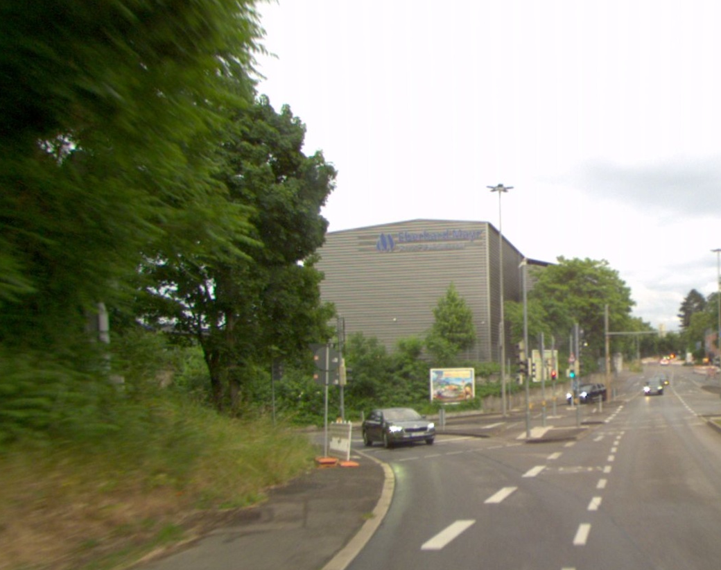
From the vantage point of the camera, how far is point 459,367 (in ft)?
166

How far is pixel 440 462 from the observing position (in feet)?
54.5

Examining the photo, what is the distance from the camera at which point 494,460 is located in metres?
15.9

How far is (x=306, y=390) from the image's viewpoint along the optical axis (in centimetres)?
5092

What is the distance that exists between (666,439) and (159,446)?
43.5 ft

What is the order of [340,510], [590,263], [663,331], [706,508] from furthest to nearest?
[590,263] > [663,331] > [340,510] > [706,508]

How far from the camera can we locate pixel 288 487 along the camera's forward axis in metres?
12.6

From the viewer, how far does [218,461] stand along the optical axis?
11.8m

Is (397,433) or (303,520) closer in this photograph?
(303,520)

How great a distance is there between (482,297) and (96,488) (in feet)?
171

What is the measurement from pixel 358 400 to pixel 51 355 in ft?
125

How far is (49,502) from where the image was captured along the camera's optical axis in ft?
24.5

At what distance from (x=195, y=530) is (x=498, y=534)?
403cm

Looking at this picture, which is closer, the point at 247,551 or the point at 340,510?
the point at 247,551

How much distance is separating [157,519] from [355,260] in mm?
55406

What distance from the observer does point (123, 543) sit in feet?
25.4

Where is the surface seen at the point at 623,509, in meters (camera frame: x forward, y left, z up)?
(7.57, -3.42, -2.92)

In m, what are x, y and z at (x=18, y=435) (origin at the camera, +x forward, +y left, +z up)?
(7.97, 3.40, -1.67)

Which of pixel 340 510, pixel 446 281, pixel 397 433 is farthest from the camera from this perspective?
pixel 446 281

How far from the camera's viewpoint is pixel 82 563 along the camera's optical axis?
22.5 feet

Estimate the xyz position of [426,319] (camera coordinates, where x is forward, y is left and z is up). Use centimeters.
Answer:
(6047, -637, -300)

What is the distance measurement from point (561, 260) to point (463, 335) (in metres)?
22.3

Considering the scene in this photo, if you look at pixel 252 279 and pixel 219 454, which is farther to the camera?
pixel 252 279
